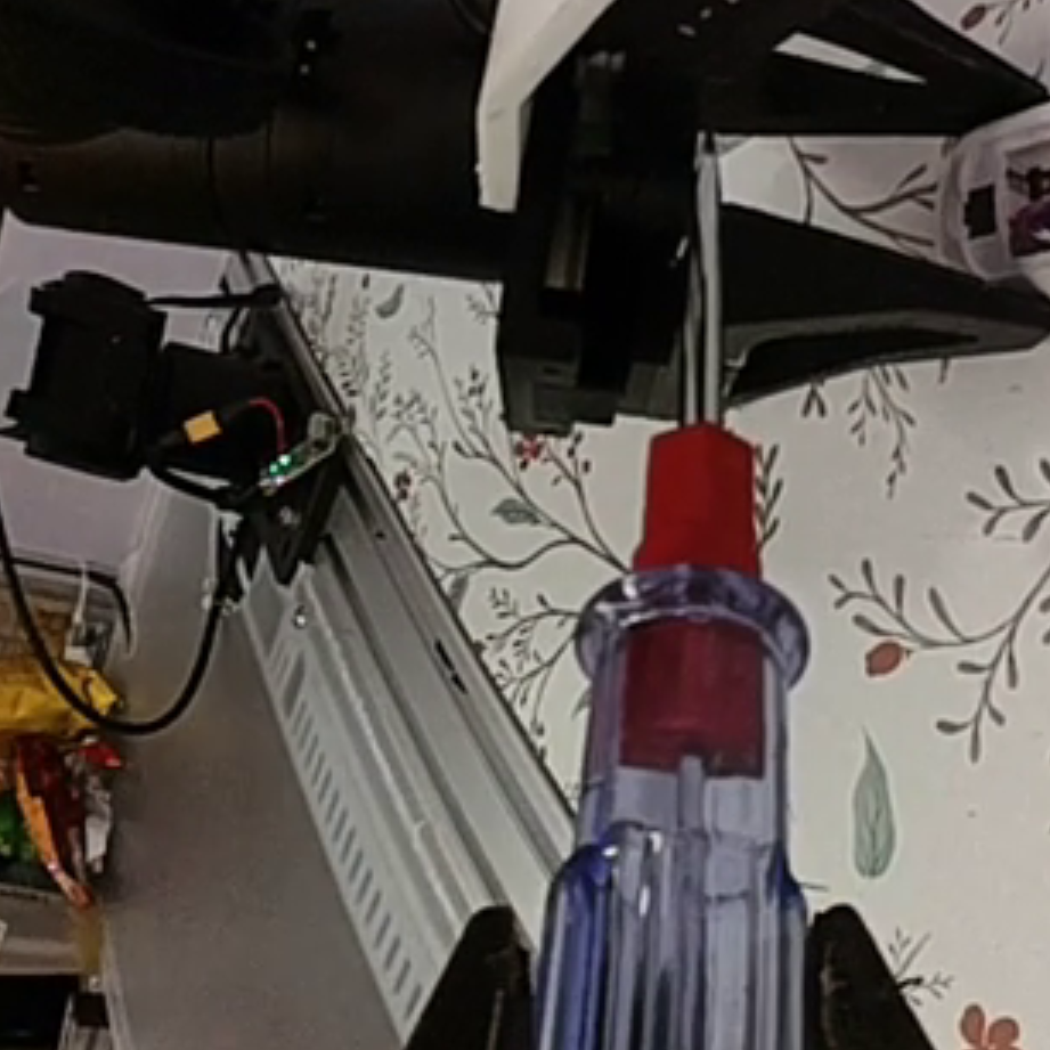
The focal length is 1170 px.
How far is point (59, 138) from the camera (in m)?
0.169
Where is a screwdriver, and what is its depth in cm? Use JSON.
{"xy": [672, 962], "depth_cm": 8.2}
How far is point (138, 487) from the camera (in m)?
0.782
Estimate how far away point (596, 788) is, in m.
0.098
